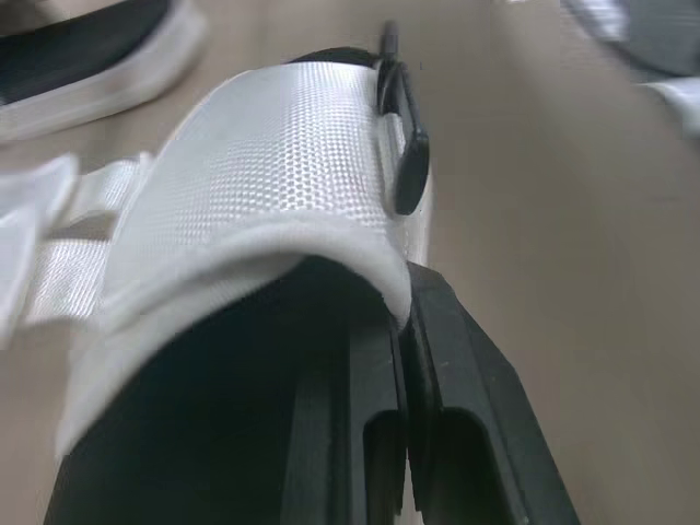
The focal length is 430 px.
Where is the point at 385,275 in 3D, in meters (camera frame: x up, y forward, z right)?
(-0.003, 0.067, 0.005)

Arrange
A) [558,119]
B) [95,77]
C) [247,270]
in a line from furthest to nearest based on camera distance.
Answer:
[95,77] → [558,119] → [247,270]

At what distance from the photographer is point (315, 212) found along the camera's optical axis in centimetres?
6.9

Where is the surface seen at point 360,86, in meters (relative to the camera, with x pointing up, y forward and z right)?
(0.045, 0.113, 0.002)

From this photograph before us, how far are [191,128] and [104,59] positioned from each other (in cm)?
17.4

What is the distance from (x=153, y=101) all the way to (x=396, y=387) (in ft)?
0.894

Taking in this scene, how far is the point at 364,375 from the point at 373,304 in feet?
0.042

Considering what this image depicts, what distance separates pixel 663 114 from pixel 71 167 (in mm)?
285

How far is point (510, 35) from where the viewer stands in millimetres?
207

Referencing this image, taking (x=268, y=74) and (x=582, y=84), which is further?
(x=582, y=84)

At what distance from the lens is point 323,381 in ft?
0.200

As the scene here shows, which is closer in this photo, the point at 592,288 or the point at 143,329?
the point at 143,329

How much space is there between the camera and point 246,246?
0.225ft

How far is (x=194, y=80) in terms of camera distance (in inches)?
10.64

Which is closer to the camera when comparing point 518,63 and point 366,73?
point 366,73

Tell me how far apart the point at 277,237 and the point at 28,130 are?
28.3 cm

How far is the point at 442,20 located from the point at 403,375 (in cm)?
22.3

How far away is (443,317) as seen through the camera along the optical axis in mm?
68

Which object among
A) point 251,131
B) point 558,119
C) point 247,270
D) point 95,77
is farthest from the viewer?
point 95,77

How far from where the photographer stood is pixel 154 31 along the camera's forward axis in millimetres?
247

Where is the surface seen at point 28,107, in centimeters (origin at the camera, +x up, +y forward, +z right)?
(8.9, 25.3, -19.4)

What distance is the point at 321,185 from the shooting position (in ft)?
0.245

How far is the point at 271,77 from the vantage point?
120 millimetres
